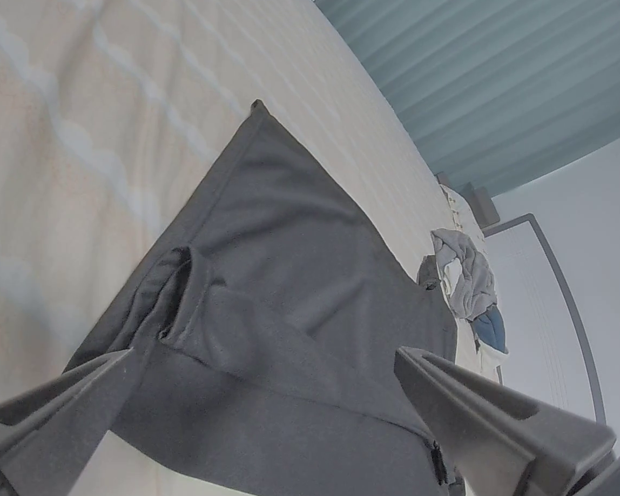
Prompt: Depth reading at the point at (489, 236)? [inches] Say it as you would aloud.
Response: Sixty-five inches

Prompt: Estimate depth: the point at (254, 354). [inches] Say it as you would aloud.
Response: Six inches

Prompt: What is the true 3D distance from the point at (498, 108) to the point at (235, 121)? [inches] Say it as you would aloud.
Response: Seventy inches

